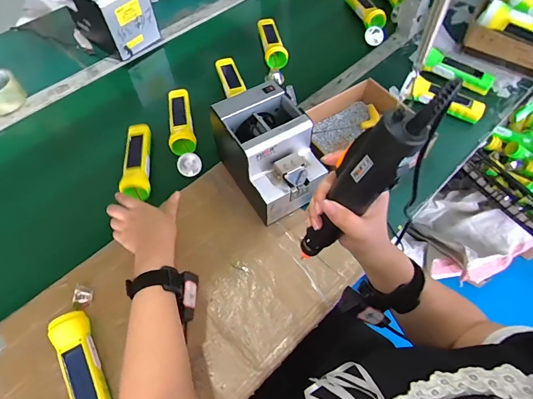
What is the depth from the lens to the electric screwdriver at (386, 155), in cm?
33.7
